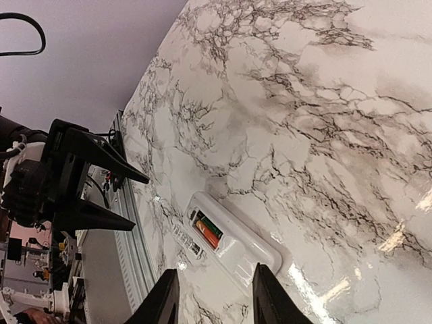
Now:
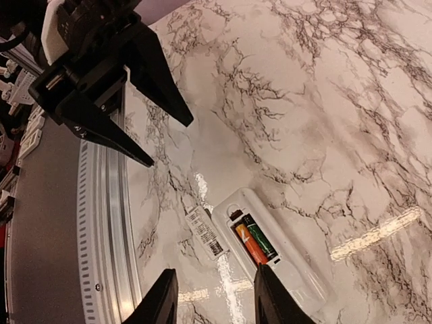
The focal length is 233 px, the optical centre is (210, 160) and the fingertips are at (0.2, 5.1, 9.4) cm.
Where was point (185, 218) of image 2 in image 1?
[176, 234]
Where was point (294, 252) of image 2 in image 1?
[237, 226]
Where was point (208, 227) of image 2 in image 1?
[187, 234]
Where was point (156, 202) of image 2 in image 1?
[159, 231]
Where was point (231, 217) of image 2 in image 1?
[190, 218]
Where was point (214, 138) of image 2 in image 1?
[179, 165]
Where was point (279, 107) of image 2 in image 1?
[209, 118]
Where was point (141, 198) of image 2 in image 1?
[151, 233]
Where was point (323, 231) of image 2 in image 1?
[262, 200]
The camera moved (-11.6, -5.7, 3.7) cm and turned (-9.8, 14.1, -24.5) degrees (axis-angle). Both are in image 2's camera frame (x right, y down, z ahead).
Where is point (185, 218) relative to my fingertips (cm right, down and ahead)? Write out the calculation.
Match in image 1: (176, 234)
Lens distortion: small
Corrected for the turn = (176, 234) rotated by (9.8, -14.1, 24.5) degrees = (96, 163)
Parallax in x = 96 - 185 = -89 px
Pixels from centre = 96 - 210 = -114 px
Depth = (focal length * move right - pixels from centre * move ahead) / parallax = (233 * (-11.6) - (-114) * 3.7) / (-89) = (-2702.8 - (-421.8)) / (-89) = -2281 / (-89) = 25.6 cm
Right of the camera = (x - centre x) * depth / focal length = (185 - 210) * 25.6 / 233 = -2.7 cm
Down from the camera = (y - centre y) * depth / focal length = (218 - 160) * 25.6 / 233 = 6.4 cm
From the fingertips = (right, down, depth) - fingertips = (-2.7, 6.4, 25.6) - (0.2, 5.1, 9.4) = (-2.9, 1.3, 16.2) cm
Between the fingers? no
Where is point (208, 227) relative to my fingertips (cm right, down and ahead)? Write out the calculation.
Match in image 1: (187, 234)
Lens distortion: small
Corrected for the turn = (187, 234) rotated by (9.8, -14.1, 24.5) degrees = (108, 168)
Parallax in x = 108 - 208 = -100 px
Pixels from centre = 108 - 210 = -102 px
Depth = (focal length * move right - pixels from centre * move ahead) / parallax = (233 * (-11.6) - (-102) * 3.7) / (-100) = (-2702.8 - (-377.4)) / (-100) = -2325.4 / (-100) = 23.3 cm
Right of the camera = (x - centre x) * depth / focal length = (208 - 210) * 23.3 / 233 = -0.2 cm
Down from the camera = (y - centre y) * depth / focal length = (227 - 160) * 23.3 / 233 = 6.7 cm
From the fingertips = (right, down, depth) - fingertips = (-0.2, 6.7, 23.3) - (0.2, 5.1, 9.4) = (-0.4, 1.6, 13.9) cm
Between the fingers? no
